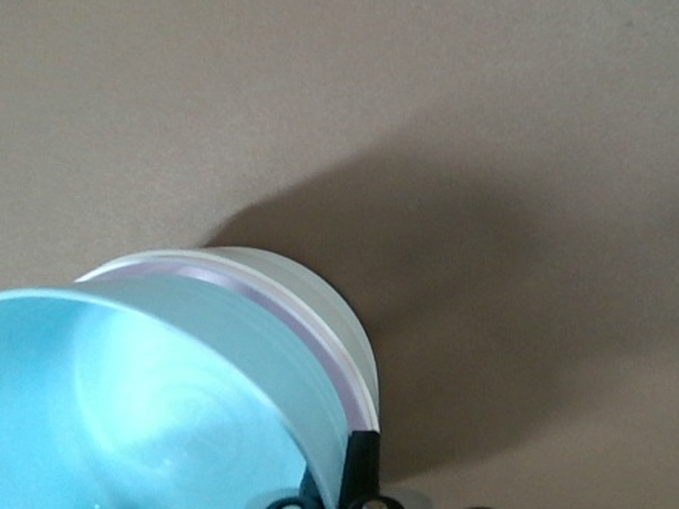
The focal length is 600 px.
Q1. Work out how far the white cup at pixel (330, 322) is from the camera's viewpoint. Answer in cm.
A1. ~16.6 cm

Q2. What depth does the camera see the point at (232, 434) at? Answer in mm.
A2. ~181 mm

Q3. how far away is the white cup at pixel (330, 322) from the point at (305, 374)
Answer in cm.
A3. ~2.7 cm

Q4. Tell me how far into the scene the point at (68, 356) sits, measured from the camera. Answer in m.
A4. ~0.181 m

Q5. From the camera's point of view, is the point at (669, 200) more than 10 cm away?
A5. yes

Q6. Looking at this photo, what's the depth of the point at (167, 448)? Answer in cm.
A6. ~18.7 cm

